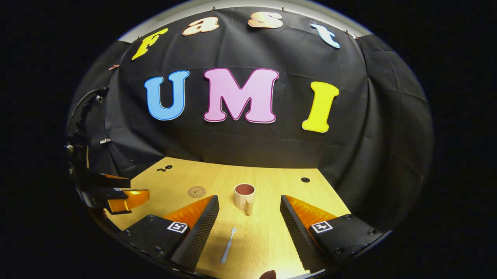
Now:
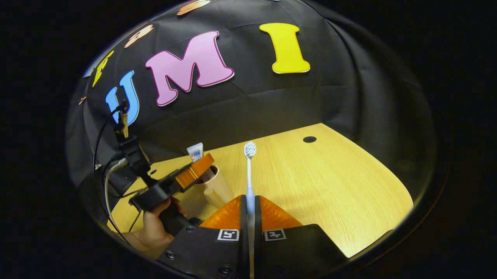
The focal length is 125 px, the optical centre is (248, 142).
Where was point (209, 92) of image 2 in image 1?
[250, 126]
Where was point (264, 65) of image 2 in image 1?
[298, 119]
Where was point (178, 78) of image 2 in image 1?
[231, 105]
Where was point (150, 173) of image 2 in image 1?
[164, 168]
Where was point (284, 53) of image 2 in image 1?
[316, 113]
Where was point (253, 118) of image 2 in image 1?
[273, 154]
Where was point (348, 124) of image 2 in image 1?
[335, 174]
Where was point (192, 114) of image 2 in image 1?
[230, 137]
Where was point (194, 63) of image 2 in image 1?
[249, 98]
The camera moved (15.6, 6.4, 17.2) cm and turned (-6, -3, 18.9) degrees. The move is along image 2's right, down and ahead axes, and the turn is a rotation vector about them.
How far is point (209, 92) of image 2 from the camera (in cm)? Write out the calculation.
Match in image 1: (250, 126)
Lens distortion: too large to triangulate
Estimated depth ≈ 43.0 cm
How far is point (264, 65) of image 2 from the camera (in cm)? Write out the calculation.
Match in image 1: (298, 119)
Lens distortion: too large to triangulate
Estimated depth ≈ 38.1 cm
